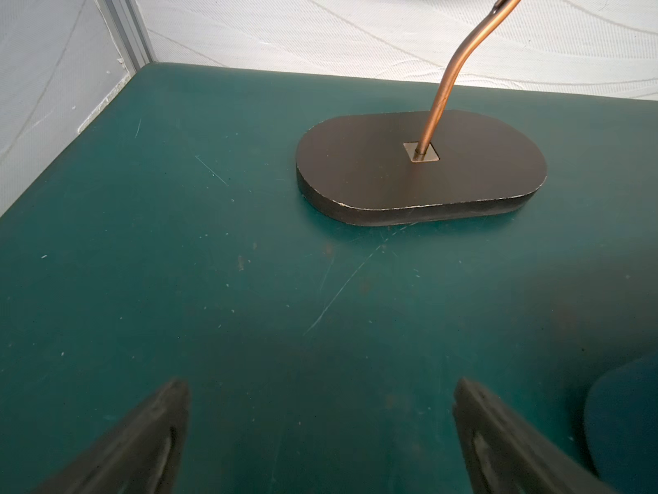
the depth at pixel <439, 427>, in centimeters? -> 14.3 centimeters
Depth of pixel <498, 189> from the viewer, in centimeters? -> 21.5 centimeters
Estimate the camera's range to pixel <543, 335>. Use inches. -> 6.8 inches
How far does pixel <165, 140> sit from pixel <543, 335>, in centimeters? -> 33.6 centimeters
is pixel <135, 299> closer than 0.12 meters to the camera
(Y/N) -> N
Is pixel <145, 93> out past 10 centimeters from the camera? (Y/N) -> Y
